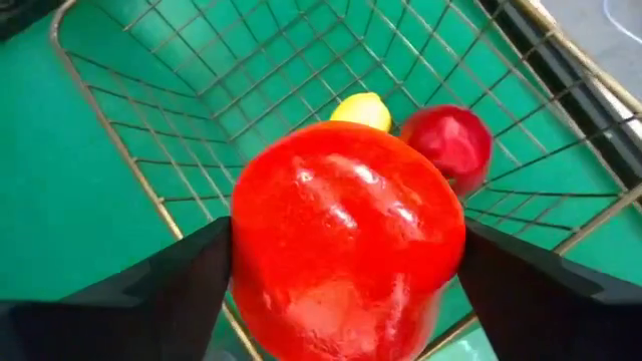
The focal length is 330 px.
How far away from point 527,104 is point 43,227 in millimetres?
467

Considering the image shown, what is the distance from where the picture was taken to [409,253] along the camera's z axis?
0.271 feet

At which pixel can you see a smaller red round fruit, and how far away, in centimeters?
[448, 142], 21.6 centimeters

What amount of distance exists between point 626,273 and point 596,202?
5.8 cm

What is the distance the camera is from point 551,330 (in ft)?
0.221

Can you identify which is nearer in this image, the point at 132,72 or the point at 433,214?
the point at 433,214

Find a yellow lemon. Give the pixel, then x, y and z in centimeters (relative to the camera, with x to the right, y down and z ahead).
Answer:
(362, 110), at (3.2, -5.2, 24.9)

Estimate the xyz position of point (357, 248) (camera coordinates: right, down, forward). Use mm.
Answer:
(10, 17, 84)

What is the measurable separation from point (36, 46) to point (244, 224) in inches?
16.35

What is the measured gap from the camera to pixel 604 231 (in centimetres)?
26.1

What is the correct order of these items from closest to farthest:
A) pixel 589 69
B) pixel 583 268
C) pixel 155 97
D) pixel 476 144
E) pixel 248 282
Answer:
pixel 583 268 < pixel 248 282 < pixel 589 69 < pixel 476 144 < pixel 155 97

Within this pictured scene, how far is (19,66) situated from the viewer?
35.1cm

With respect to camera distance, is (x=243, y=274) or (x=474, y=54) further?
(x=474, y=54)

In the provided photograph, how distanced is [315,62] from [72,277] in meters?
0.308

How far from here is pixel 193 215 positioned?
303mm

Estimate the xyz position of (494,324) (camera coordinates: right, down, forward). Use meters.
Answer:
(0.046, 0.038, 0.086)

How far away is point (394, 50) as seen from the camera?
300 mm

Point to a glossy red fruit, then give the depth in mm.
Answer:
[345, 236], 85 mm

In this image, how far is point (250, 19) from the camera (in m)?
0.321

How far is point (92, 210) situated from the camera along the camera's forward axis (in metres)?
0.317
